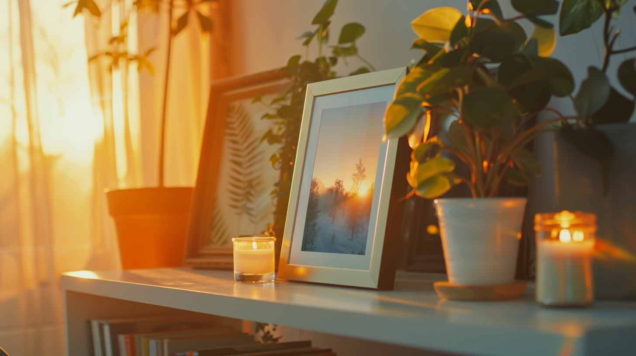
Input: How big is the glass candle holder at (565, 258) along its longest side, in cm? Answer in JSON.
Output: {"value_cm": 9.8}
Input: How much distance lies between the framed sunset photograph at (347, 186) and the white ceramic planter at (481, 238), point to point, in cm? Answer in JSON.
Output: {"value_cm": 27.2}
Input: gripper aperture needed for the white ceramic planter at (481, 238), in cm? Answer in JSON.
Output: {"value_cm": 9.6}
